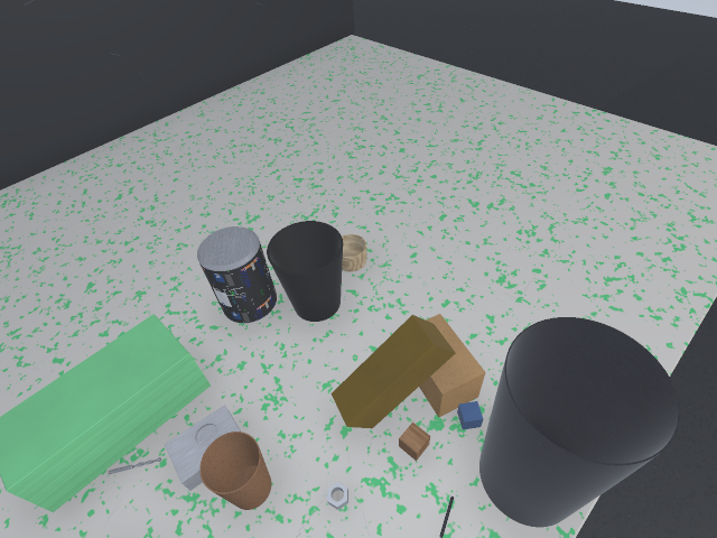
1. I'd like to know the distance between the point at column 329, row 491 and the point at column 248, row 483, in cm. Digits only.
8.9
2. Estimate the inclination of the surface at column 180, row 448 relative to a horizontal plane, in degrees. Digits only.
0
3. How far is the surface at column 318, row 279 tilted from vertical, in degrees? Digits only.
7
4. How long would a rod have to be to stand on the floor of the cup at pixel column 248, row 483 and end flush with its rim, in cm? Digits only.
7.0
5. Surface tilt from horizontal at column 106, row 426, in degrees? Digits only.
90
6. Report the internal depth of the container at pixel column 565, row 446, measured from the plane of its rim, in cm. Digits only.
18.0
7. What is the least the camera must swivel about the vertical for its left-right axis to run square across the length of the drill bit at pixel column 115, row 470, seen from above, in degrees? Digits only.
81
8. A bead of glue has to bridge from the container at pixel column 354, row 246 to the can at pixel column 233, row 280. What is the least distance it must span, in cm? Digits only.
9.4
